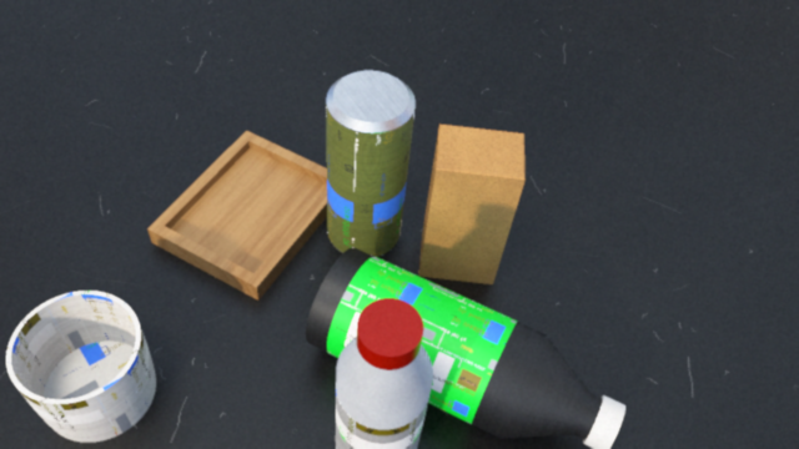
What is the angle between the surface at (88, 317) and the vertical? about 1 deg
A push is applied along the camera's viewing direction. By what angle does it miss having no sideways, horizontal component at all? about 38 deg
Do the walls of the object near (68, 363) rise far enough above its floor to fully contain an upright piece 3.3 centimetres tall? yes
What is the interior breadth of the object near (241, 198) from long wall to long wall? about 7.5 centimetres
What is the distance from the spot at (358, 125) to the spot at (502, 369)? about 16.0 centimetres
